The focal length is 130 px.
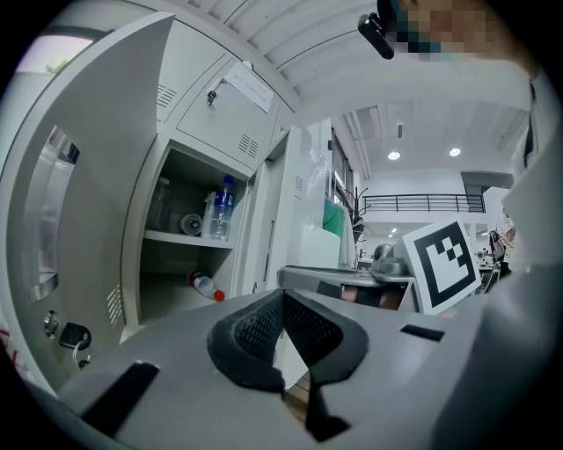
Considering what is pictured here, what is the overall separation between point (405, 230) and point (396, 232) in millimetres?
429

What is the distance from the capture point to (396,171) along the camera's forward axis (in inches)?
190.27

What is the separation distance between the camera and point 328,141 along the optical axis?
2212 millimetres

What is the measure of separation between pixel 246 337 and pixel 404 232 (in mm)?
6825

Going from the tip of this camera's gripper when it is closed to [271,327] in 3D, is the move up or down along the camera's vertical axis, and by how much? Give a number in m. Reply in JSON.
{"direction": "down", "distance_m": 0.023}

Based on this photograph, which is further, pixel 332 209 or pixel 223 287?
pixel 332 209

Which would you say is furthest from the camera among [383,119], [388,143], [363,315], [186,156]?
[388,143]

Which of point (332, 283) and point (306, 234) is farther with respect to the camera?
point (306, 234)

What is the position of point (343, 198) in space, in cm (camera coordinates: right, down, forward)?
(187.2, -78.7, 383.4)

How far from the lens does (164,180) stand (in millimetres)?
365

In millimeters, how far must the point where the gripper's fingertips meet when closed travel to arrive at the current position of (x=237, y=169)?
357

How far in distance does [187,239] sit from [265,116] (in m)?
0.507

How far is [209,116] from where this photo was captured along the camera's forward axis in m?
0.279

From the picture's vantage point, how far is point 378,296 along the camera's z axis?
8.9 cm

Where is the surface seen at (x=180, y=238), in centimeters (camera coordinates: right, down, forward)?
(-22.6, 3.3, 25.3)

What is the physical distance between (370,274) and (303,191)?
570mm

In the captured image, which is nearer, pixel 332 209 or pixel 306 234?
pixel 306 234

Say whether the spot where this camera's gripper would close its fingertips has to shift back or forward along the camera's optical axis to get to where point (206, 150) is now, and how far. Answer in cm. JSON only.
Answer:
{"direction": "forward", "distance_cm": 17.7}

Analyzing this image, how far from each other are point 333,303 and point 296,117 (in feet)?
2.641

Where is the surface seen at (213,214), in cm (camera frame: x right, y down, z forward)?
(-24.0, -3.4, 43.1)

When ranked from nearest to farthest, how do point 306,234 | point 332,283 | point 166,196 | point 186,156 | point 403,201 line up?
point 332,283 → point 186,156 → point 166,196 → point 306,234 → point 403,201

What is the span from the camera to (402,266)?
0.287 ft

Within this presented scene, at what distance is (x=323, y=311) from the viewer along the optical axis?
0.070 m

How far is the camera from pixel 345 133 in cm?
358.8

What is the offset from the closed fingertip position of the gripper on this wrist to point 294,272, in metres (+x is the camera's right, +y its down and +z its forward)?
(0.004, -0.004, 0.019)

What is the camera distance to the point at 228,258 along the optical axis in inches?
16.70

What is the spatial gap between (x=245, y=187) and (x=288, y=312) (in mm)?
405
